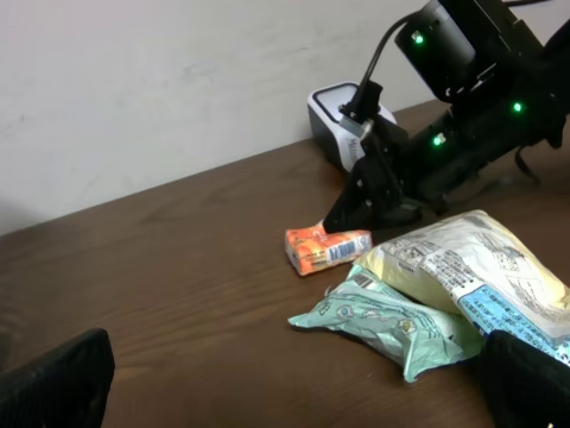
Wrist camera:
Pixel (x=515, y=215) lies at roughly 0.373 metres from the camera.
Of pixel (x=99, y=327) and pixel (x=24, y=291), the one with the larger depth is pixel (x=24, y=291).
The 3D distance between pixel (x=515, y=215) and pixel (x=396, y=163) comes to 0.152 metres.
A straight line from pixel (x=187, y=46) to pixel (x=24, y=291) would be 0.354 metres long.
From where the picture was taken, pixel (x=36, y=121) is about 0.496 metres away.
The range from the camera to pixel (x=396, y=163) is 0.320 metres.
